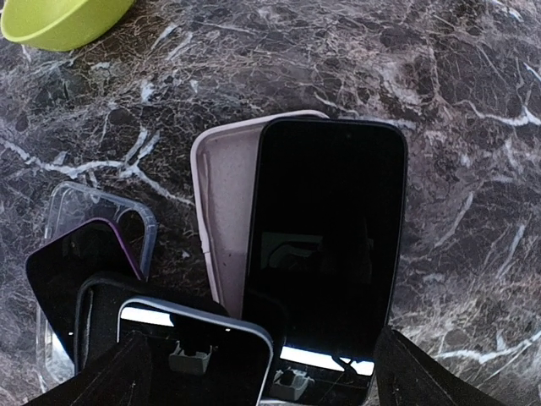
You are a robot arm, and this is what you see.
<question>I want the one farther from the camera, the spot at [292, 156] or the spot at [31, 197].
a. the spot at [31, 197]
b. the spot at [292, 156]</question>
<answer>a</answer>
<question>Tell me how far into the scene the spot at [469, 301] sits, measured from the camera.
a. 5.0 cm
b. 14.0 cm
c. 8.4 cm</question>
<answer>b</answer>
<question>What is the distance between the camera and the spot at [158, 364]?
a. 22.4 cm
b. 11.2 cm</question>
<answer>b</answer>
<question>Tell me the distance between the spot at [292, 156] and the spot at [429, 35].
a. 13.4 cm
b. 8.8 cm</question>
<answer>a</answer>
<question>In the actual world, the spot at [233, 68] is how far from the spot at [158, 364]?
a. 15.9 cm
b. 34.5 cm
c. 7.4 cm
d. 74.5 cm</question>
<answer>a</answer>
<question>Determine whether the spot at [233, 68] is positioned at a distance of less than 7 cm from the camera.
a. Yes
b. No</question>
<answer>b</answer>
